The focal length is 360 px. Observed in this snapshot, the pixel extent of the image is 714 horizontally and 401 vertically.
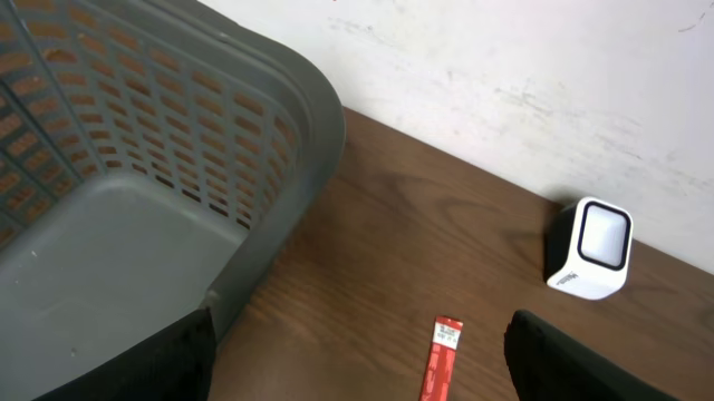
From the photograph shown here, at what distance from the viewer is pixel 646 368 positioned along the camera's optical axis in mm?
493

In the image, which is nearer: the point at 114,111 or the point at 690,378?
the point at 114,111

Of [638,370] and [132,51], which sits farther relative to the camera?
[638,370]

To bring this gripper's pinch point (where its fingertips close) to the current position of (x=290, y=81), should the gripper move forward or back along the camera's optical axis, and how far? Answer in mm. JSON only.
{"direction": "forward", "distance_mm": 137}

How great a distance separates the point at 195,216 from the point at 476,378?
389 millimetres

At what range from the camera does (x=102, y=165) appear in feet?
1.34

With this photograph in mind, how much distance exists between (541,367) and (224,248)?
1.295 feet

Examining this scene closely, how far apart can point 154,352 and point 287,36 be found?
54.6 cm

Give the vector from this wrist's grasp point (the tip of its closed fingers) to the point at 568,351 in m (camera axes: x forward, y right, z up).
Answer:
(-0.025, 0.042, 0.004)

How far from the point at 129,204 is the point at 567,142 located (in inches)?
22.57

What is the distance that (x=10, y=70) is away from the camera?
294mm

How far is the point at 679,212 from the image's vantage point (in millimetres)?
532

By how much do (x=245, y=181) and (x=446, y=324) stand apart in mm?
302

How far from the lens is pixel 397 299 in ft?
1.51

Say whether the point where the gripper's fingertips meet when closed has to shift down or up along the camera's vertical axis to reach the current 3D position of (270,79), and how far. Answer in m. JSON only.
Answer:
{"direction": "up", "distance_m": 0.114}

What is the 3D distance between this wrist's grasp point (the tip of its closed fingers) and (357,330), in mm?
357

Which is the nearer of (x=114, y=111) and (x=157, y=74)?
(x=157, y=74)

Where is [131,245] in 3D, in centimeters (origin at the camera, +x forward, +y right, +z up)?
(39.8, -25.4, -5.0)

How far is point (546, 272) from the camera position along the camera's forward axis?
527mm

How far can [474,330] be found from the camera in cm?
46.5

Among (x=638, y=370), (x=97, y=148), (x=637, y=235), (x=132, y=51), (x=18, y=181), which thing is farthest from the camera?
(x=637, y=235)

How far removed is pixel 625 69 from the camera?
1.336ft

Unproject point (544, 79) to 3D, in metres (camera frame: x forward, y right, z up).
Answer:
(0.450, 0.231, 0.152)

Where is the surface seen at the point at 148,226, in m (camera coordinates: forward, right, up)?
(0.411, -0.241, -0.030)

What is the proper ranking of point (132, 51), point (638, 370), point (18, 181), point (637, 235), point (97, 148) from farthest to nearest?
point (637, 235) → point (638, 370) → point (97, 148) → point (18, 181) → point (132, 51)

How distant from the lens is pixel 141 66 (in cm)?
28.4

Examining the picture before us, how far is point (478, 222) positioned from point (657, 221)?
0.941 ft
